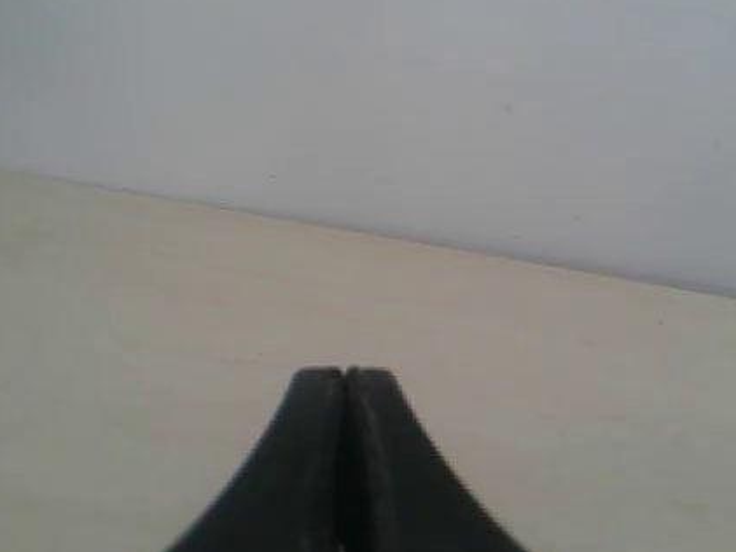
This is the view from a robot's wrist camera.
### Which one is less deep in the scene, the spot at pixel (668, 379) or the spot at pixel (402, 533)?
the spot at pixel (402, 533)

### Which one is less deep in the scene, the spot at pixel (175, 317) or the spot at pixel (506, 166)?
the spot at pixel (175, 317)

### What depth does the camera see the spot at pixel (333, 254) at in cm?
~66.1 cm

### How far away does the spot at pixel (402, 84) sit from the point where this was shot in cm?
~65.0 cm

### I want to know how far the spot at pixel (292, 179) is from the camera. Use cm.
~68.9 cm

